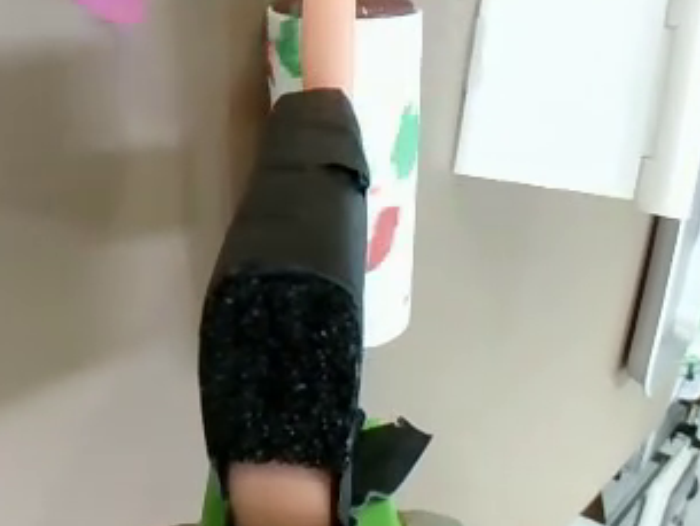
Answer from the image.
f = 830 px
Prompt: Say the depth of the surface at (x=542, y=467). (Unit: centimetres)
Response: 61.4 centimetres.

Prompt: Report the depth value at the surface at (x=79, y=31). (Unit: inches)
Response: 7.2 inches.

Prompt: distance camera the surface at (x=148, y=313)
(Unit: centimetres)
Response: 22.5 centimetres.

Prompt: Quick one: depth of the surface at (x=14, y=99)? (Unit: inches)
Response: 6.8 inches.

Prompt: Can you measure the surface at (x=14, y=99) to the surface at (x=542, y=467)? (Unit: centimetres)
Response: 53.1 centimetres.

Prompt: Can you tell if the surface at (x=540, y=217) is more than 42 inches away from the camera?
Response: Nope.

